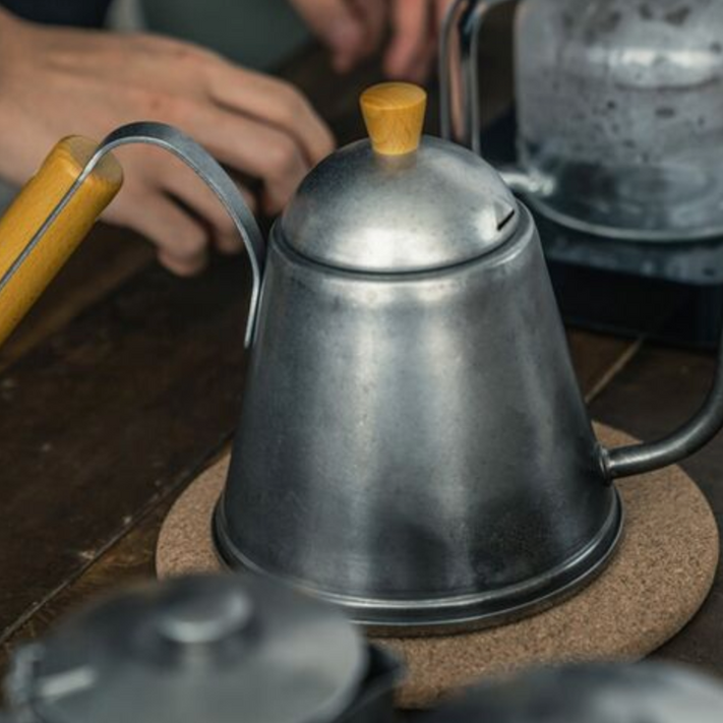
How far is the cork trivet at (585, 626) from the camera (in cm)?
100.2
